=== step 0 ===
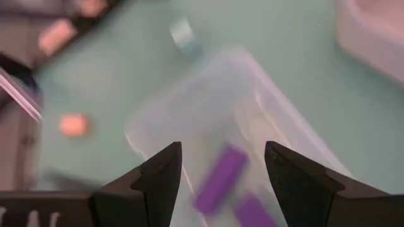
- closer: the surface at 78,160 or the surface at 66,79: The surface at 78,160
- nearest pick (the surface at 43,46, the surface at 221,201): The surface at 221,201
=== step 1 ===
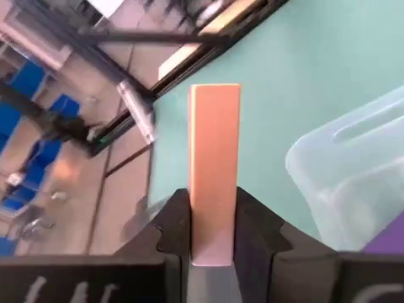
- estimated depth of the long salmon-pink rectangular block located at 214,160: 8.6 cm
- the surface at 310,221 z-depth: 29.0 cm
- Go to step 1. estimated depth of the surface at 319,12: 44.0 cm
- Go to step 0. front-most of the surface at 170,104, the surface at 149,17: The surface at 170,104
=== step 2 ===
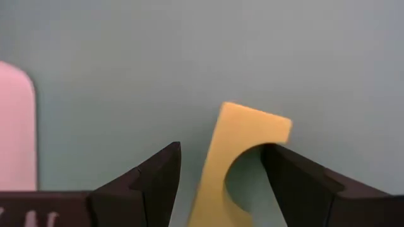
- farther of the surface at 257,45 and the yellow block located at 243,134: The surface at 257,45
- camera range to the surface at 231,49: 11.3 cm
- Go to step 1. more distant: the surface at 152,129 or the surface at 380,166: The surface at 152,129
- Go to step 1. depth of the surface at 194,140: 8.5 cm
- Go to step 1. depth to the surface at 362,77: 33.3 cm
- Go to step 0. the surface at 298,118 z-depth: 21.4 cm
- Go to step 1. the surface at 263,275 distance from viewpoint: 6.4 cm
